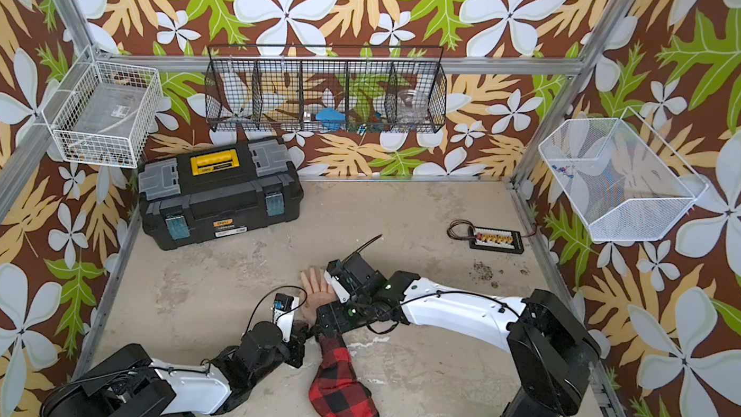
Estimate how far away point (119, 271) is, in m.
1.080
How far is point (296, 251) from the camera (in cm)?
106.5
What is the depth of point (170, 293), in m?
0.980
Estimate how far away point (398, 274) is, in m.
0.671
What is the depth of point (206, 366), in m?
0.625
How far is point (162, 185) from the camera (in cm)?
96.4
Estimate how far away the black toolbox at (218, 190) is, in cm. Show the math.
Endpoints: (210, 146), (227, 234)
Physical size ≈ 24.3 cm
Apparent size = √((227 - 210)² + (234 - 146)²) = 90 px
Focal length ≈ 390 px
Depth = focal length · physical size / apparent size = 390 · 24.3 / 90 = 105.3 cm
